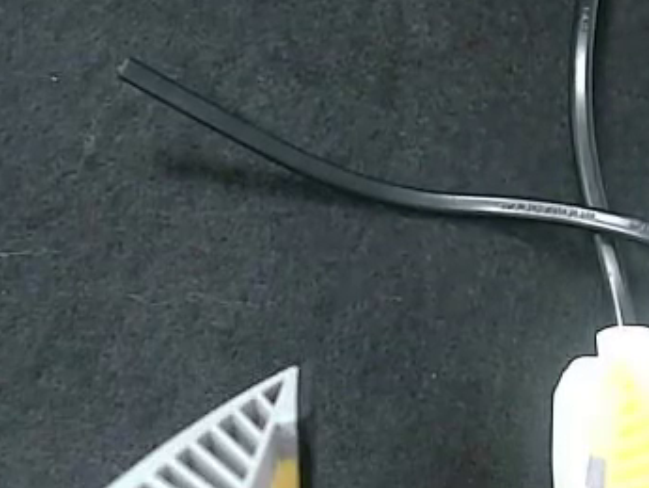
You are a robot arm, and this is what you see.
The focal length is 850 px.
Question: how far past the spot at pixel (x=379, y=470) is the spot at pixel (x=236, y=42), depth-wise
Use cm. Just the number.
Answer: 3.7

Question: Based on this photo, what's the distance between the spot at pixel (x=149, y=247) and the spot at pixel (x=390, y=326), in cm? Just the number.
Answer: 5.6

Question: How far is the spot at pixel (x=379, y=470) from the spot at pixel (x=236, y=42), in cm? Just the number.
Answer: 10.6

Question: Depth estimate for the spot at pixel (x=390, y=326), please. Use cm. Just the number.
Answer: 18.2

